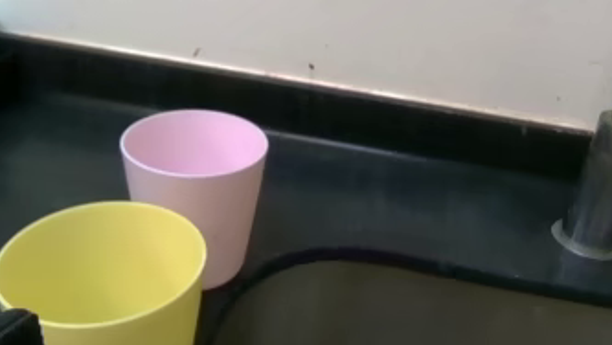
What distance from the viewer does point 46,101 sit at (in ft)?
1.735

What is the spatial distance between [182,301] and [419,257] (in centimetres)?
19.4

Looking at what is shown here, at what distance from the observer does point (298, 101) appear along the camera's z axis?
1.621ft

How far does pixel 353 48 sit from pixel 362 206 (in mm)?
136

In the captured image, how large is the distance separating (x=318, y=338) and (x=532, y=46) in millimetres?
271

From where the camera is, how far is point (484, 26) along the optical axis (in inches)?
17.86

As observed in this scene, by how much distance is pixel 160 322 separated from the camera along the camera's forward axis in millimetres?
221

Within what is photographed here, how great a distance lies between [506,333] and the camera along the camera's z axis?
37.3cm

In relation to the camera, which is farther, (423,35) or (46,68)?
(46,68)

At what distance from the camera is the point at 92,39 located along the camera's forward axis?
0.524 m

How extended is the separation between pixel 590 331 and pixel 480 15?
238mm

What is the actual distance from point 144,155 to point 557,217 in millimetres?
292

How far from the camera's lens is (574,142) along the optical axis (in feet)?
1.516

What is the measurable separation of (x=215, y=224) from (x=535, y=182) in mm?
279

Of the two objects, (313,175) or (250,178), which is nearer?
(250,178)

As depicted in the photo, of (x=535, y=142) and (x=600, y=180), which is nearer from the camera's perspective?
(x=600, y=180)

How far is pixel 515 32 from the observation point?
0.451 metres

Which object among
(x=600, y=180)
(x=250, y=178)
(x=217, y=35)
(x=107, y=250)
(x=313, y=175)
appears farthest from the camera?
(x=217, y=35)

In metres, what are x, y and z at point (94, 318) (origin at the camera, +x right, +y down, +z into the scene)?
(-0.094, 0.065, 0.278)

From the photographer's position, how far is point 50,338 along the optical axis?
0.217m

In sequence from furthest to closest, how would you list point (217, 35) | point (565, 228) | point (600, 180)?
1. point (217, 35)
2. point (565, 228)
3. point (600, 180)

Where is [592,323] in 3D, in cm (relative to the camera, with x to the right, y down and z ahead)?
(17.6, 9.3, 36.5)

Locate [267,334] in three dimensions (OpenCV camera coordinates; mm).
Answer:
(-22, 96, 363)
